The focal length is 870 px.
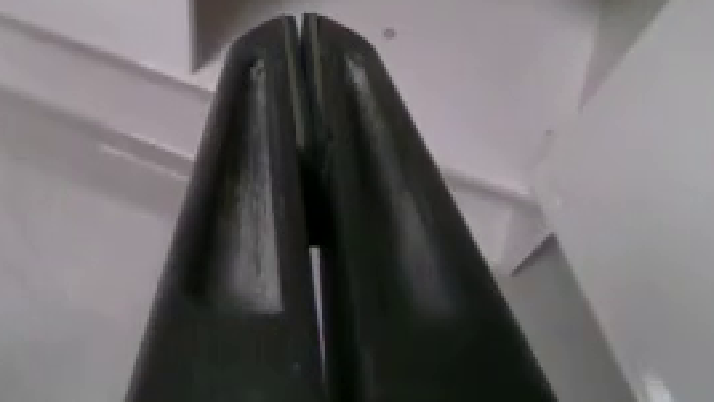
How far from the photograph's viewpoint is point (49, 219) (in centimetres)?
74.0

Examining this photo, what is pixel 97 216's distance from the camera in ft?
2.42

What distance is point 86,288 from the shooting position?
2.371 ft

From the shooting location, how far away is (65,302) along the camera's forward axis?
0.72m

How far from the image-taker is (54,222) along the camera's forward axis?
74.0cm
